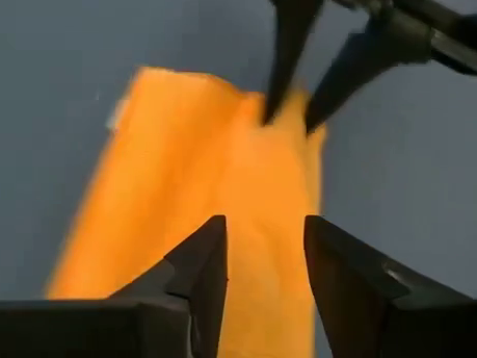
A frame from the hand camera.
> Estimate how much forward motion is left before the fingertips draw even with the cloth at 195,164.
0.077 m
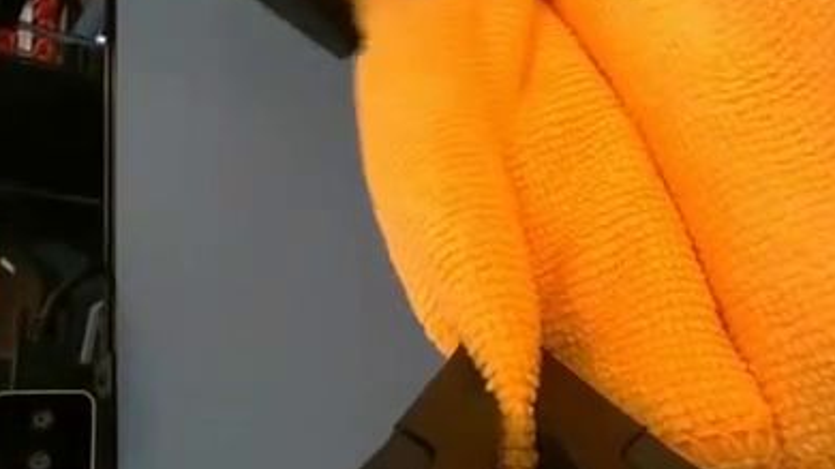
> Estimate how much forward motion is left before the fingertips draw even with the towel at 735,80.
0.016 m
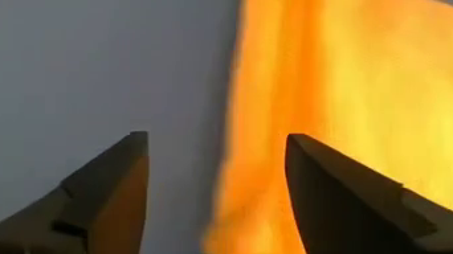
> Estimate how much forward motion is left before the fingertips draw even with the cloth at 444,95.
0.092 m
